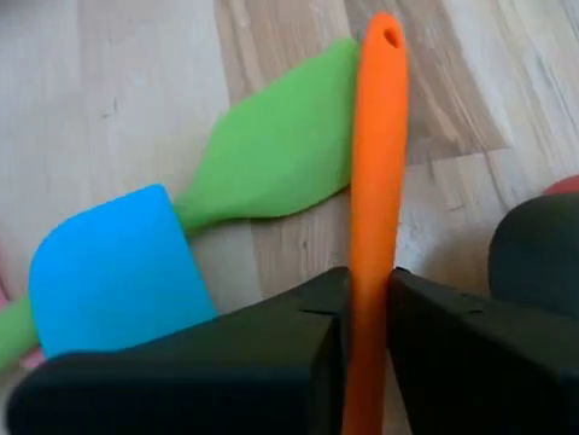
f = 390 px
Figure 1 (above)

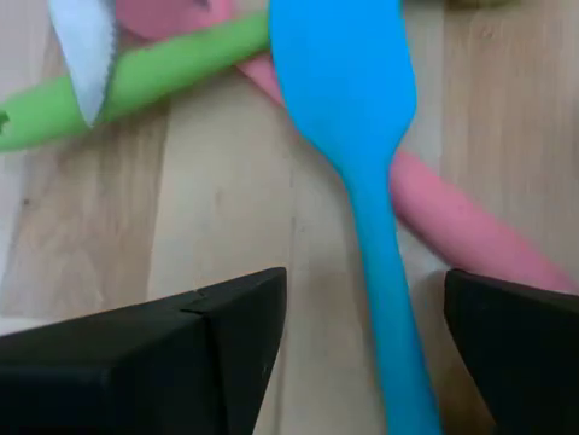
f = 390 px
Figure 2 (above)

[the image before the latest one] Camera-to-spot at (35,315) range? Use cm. 9.5 centimeters
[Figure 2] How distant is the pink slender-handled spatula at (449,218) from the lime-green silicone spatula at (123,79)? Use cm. 10.0 centimeters
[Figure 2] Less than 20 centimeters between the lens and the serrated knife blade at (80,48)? yes
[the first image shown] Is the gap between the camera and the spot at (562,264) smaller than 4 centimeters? no
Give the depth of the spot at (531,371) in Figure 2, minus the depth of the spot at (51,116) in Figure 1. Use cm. -5.6 centimeters
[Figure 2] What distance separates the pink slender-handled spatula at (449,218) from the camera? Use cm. 10.4 centimeters
